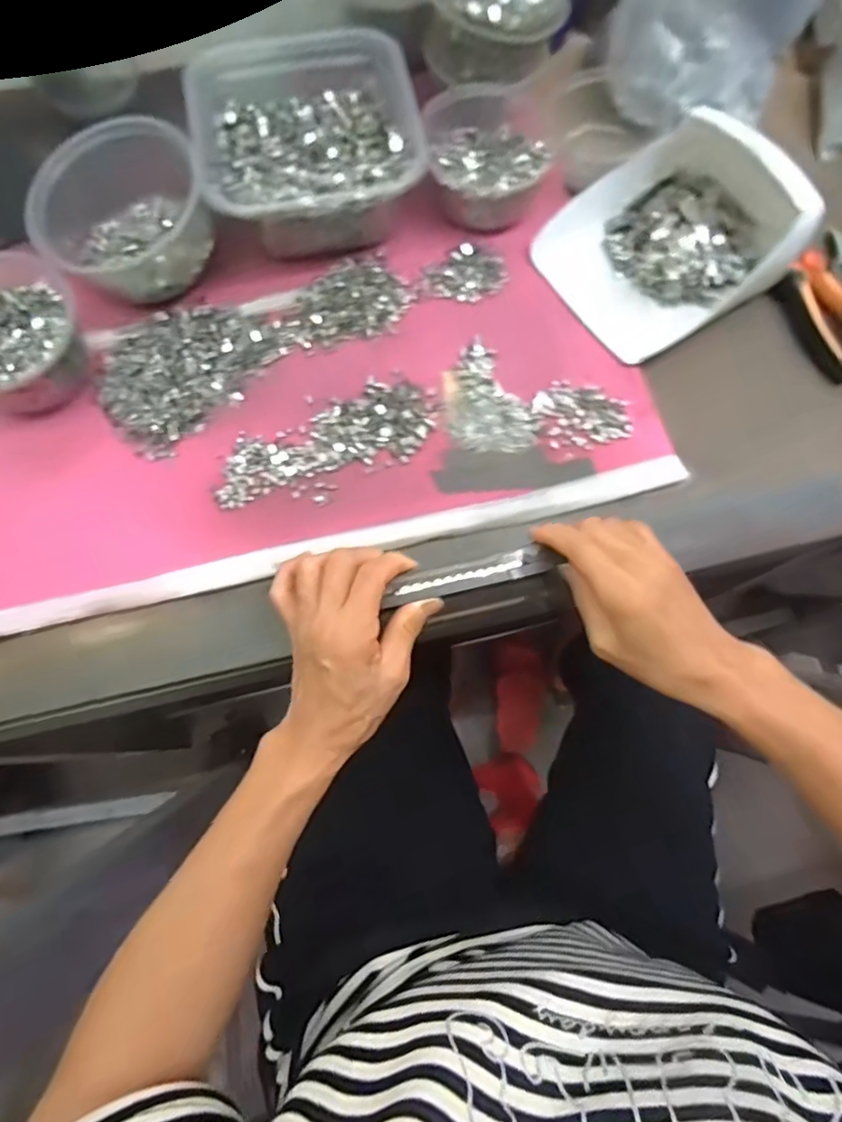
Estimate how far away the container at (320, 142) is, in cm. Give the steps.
Opposite edges: (191, 142), (426, 142)
Real size ≈ 19.6 cm
Size in pixels = 426 - 191 = 235 px
Focal length ≈ 580 px
Distance = focal length * real size / size in pixels = 580 * 19.6 / 235 = 48.4 cm
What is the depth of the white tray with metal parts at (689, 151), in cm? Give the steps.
Opposite edges: (575, 316), (787, 156)
Real size ≈ 21.4 cm
Size in pixels = sqrt((787 - 575)^2 + (316 - 156)^2) = 266 px
Distance = focal length * real size / size in pixels = 580 * 21.4 / 266 = 46.7 cm
